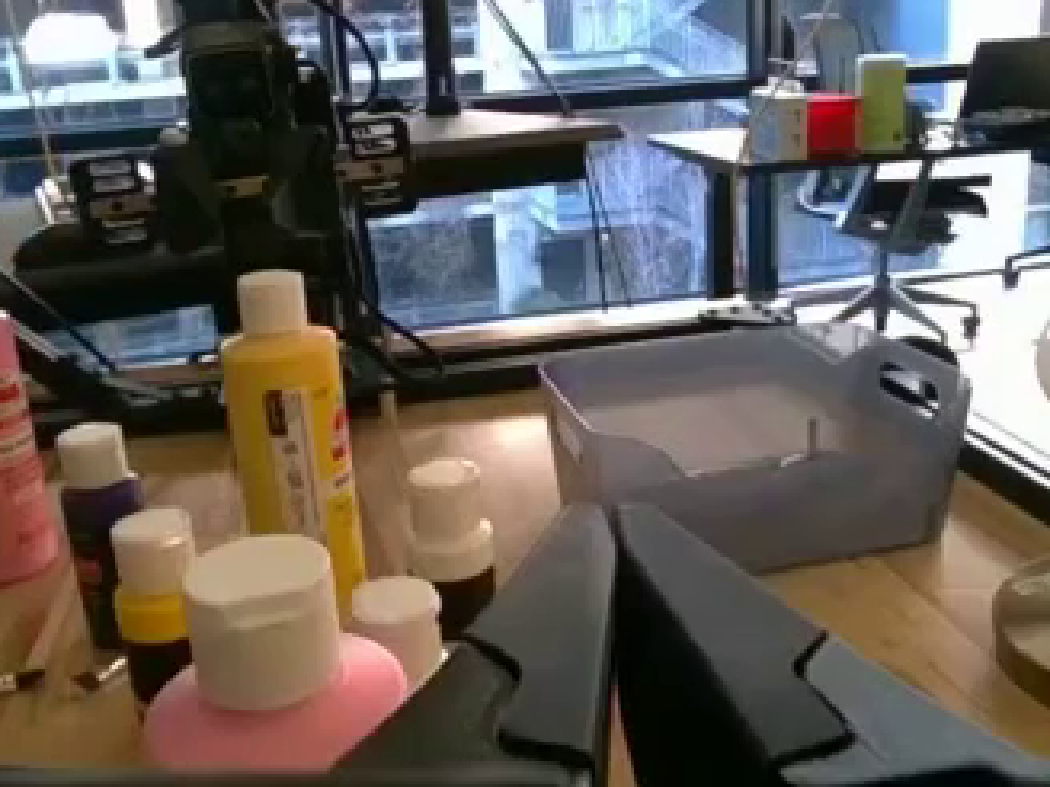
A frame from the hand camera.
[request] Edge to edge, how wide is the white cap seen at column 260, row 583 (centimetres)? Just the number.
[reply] 2.5
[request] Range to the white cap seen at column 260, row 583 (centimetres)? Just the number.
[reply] 18.5
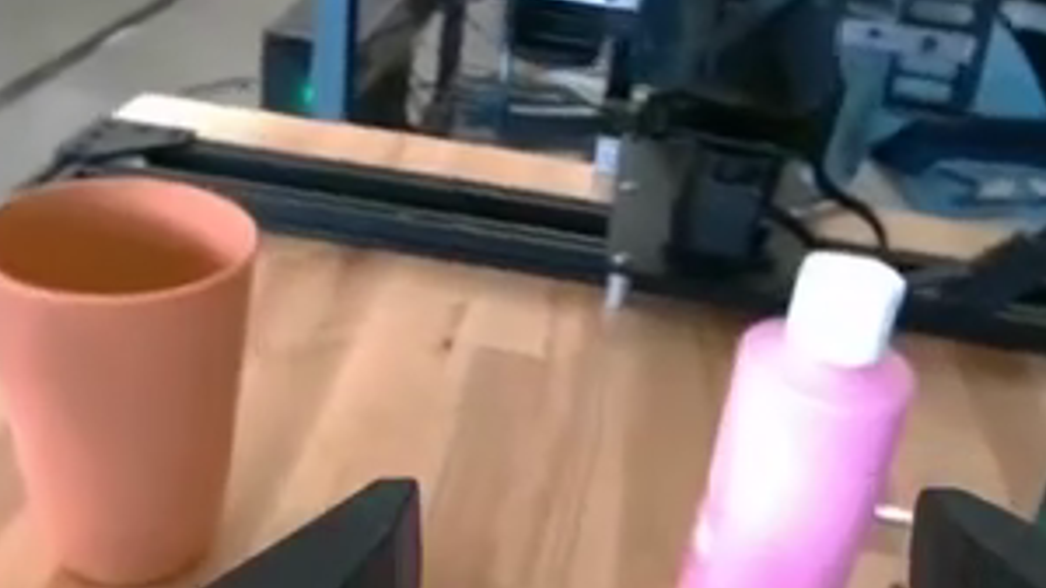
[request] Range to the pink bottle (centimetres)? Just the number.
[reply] 30.2
